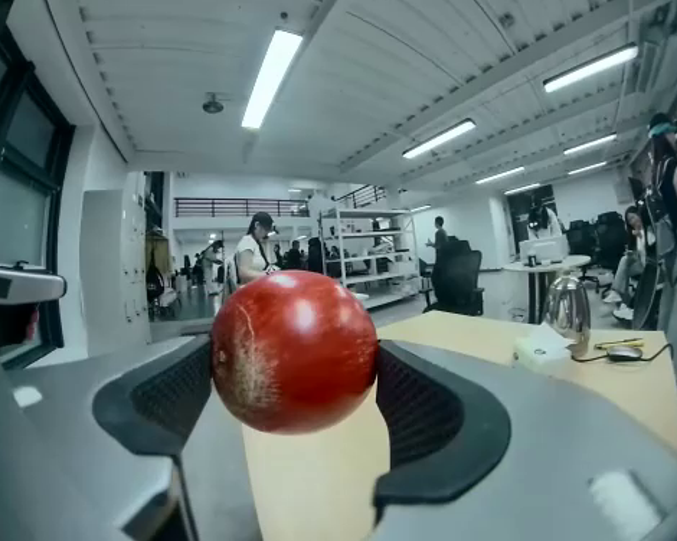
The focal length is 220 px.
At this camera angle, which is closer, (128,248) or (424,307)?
(128,248)

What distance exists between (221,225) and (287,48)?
3.934m

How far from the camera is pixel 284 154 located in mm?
3226

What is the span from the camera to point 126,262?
4.788 ft

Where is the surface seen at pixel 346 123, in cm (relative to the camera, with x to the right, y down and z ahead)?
(18.1, -199.6, 257.9)

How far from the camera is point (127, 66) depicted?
776mm

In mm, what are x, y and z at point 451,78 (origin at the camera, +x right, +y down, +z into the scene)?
(1394, -2045, 1805)

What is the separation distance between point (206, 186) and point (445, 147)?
16.422 ft

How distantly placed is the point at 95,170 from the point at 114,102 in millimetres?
773

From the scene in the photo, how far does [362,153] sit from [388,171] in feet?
4.401

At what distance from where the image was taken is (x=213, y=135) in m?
2.257

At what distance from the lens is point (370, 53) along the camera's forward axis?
1.429 metres

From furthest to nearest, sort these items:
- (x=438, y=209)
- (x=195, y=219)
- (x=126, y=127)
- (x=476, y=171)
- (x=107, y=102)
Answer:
(x=438, y=209)
(x=476, y=171)
(x=195, y=219)
(x=126, y=127)
(x=107, y=102)

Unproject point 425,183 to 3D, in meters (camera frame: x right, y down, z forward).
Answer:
(2.140, -1.996, 4.883)

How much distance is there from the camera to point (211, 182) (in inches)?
156.15

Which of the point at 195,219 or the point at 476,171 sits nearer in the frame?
the point at 195,219

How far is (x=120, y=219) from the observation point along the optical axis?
1.295 meters

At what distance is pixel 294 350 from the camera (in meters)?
0.068

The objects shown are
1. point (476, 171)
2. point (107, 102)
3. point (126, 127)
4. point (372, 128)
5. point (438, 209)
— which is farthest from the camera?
point (438, 209)

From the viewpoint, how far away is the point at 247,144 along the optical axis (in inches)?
105.21

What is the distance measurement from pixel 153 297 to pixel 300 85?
3624 millimetres

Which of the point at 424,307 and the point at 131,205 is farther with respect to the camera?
the point at 424,307

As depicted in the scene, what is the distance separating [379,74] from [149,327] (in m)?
4.003
